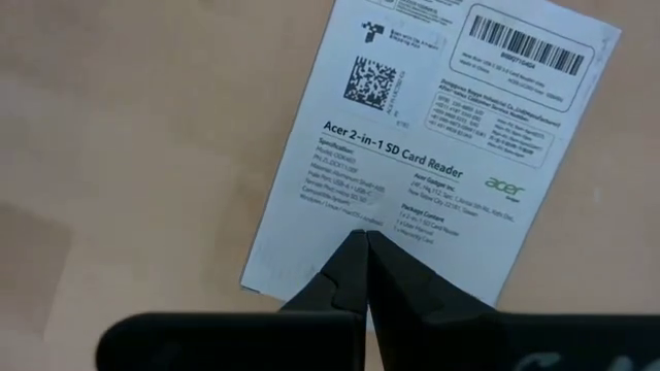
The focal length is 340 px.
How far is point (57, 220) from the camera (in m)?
0.100
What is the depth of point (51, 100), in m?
0.092
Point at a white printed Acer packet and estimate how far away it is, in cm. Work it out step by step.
Pixel: (452, 83)
Endpoints: (299, 111), (545, 195)
Apparent size = √((545 − 299)² + (195 − 111)²) = 260 px
Real size ≈ 7.9 cm
Depth = focal length × real size / apparent size = 340 × 7.9 / 260 = 10.3 cm
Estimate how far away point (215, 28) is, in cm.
8.7
